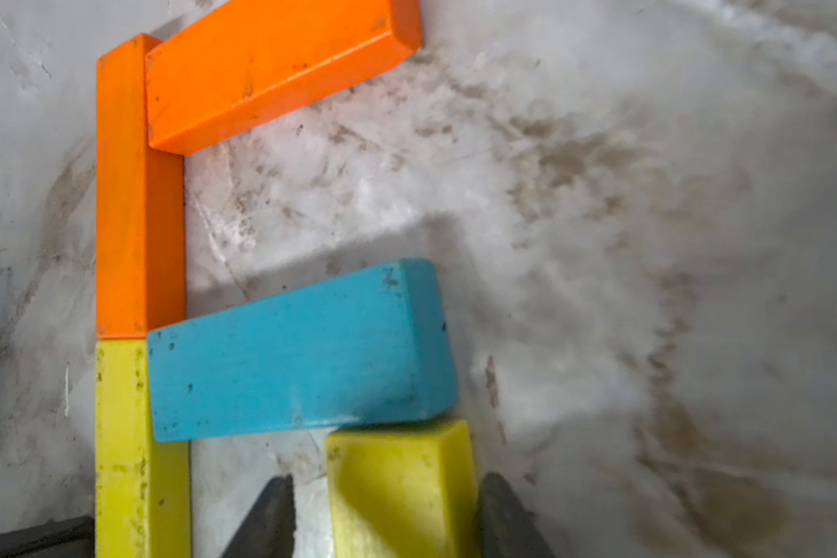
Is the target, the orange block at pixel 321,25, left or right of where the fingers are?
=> It's left for the orange block at pixel 321,25.
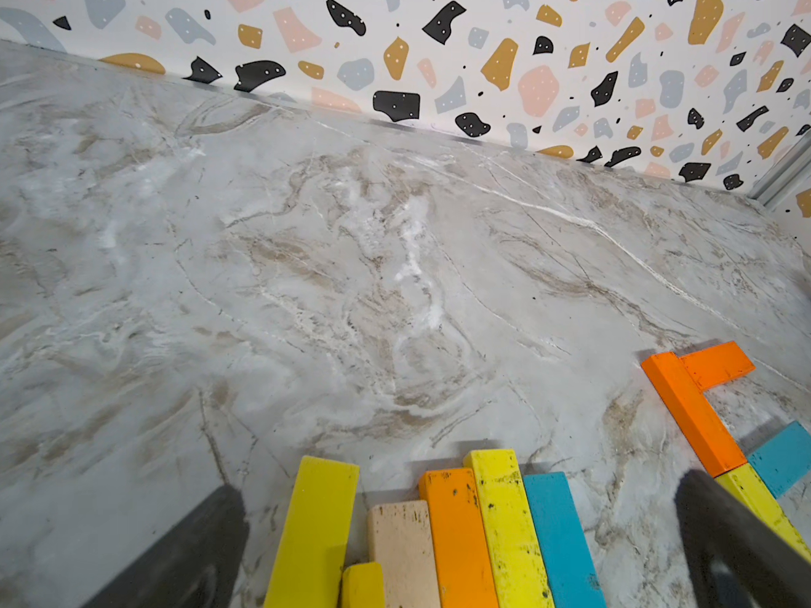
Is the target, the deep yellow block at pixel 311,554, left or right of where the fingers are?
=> It's left for the deep yellow block at pixel 311,554.
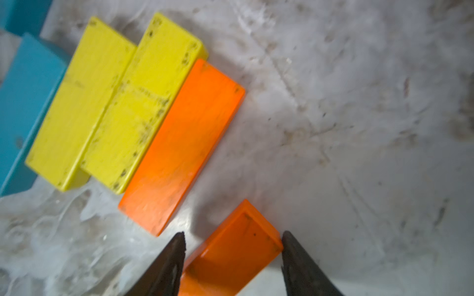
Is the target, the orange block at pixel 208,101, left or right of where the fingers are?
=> It's left for the orange block at pixel 208,101.
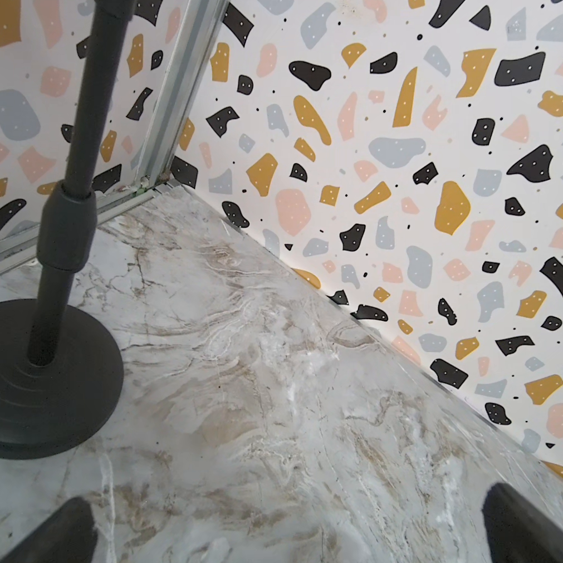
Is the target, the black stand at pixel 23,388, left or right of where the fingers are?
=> It's left for the black stand at pixel 23,388.
